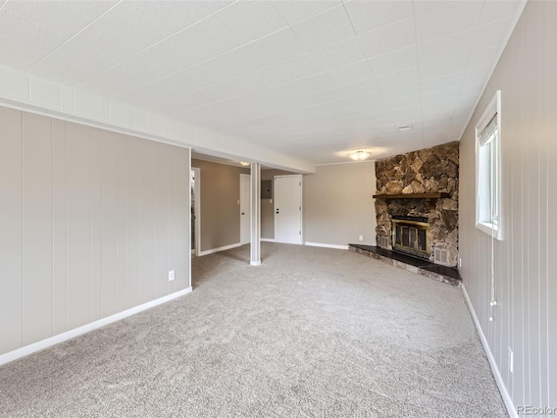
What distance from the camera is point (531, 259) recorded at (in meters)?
1.36

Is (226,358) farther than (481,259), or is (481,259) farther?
(481,259)

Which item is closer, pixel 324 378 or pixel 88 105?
pixel 324 378

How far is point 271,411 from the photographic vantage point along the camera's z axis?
5.25ft

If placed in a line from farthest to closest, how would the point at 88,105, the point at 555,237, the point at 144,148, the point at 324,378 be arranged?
the point at 144,148 > the point at 88,105 > the point at 324,378 > the point at 555,237

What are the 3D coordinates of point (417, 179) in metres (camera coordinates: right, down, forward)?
(2.64, -0.57, 5.27)

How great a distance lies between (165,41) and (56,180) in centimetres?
164

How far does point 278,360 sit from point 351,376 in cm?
55

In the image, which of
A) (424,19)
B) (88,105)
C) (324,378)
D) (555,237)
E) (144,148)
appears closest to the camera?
(555,237)

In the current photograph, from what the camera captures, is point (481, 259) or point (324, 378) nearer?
point (324, 378)

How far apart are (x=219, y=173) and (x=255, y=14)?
535cm

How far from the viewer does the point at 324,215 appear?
7.12 metres

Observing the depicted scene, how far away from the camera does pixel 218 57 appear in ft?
5.78

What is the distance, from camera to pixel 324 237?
715 cm

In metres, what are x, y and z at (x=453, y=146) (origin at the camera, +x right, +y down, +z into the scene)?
(2.83, -1.01, 4.51)

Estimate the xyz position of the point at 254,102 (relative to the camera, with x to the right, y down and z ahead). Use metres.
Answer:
(-0.24, -1.03, 2.58)

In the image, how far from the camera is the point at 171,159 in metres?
3.33

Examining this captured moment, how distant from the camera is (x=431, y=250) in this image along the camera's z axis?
4981 mm

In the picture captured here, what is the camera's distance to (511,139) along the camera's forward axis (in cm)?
166

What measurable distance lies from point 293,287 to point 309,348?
1630 mm

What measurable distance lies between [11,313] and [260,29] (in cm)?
278

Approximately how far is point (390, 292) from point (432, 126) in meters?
2.25

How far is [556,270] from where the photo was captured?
1124 mm
